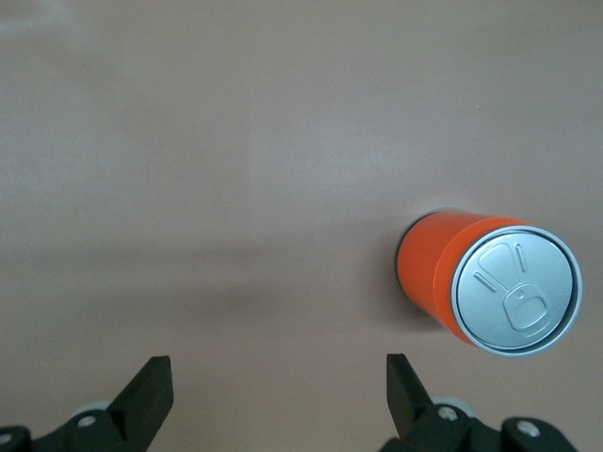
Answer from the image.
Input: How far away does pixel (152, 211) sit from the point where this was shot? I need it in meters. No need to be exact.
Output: 0.61 m
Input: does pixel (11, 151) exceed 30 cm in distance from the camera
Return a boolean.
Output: True
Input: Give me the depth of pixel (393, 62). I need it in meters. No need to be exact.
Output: 0.60 m
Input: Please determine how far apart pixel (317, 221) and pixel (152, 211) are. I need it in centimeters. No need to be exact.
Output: 28 cm
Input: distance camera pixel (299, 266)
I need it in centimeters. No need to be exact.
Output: 63 cm
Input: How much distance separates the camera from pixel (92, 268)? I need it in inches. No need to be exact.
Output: 24 in
